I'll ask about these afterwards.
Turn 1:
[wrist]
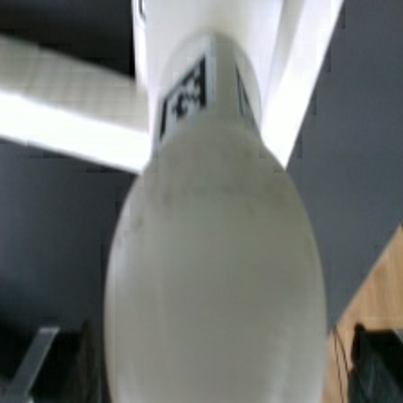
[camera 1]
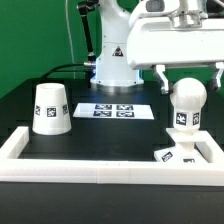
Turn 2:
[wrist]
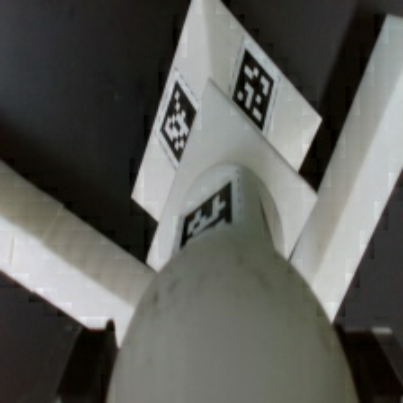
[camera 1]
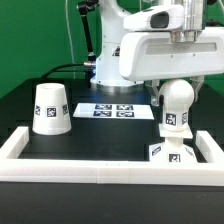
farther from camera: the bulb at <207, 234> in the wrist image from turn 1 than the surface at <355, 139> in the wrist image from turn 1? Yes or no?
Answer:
No.
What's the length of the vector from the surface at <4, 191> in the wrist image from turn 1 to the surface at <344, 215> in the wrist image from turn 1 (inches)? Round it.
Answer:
12 inches.
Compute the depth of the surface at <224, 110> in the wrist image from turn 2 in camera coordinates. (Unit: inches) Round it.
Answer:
6 inches.
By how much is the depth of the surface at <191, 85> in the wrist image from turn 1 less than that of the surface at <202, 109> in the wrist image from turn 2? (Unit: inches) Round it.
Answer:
2 inches.
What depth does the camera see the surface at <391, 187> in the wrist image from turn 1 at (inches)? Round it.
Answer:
10 inches.
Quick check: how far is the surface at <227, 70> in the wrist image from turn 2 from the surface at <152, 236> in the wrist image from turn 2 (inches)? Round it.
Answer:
3 inches.
